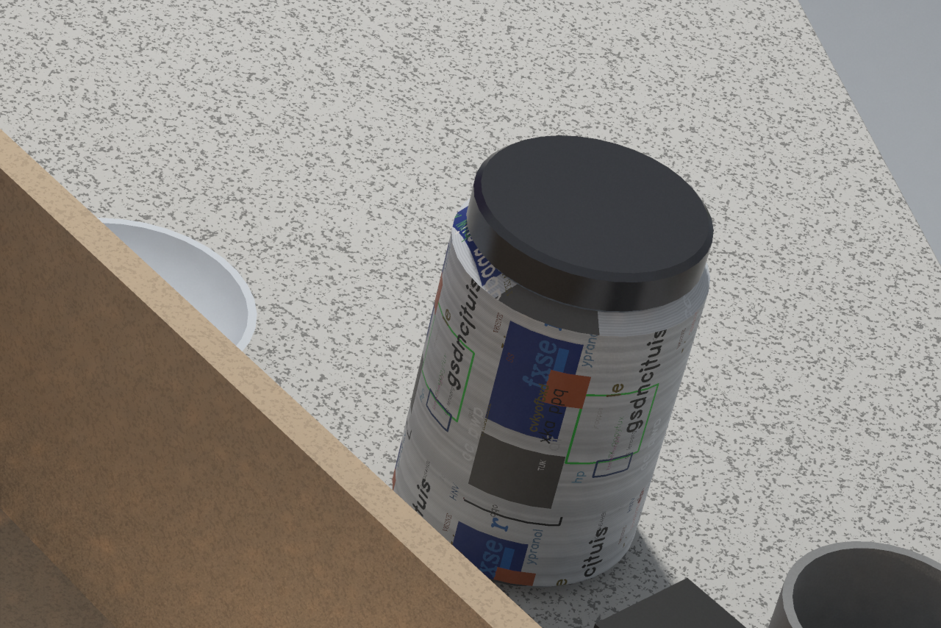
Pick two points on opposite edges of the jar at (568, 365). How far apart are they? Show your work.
Actual span ≈ 8.1 cm
Edges: (427, 331), (677, 391)
Span in pixels = sqrt((677 - 427)^2 + (391 - 331)^2) = 257 px
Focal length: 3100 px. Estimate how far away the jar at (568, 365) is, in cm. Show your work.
Depth = focal length * actual span / span in pixels = 3100 * 8.1 / 257 = 97.7 cm
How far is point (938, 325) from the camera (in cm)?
116.7
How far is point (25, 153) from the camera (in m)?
0.926
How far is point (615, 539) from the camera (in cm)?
99.8
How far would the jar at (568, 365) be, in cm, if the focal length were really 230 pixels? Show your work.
Depth = focal length * actual span / span in pixels = 230 * 8.1 / 257 = 7.2 cm
